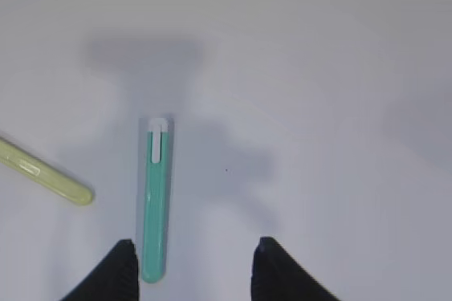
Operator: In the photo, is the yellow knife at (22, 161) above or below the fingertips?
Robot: above
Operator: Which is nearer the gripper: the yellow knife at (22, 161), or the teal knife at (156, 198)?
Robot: teal knife
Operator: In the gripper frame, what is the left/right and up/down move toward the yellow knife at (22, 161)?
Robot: left: 5.1 inches and down: 2.0 inches
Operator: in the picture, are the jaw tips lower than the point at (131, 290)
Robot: no
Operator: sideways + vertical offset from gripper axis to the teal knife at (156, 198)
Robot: left: 1.0 inches and down: 2.9 inches
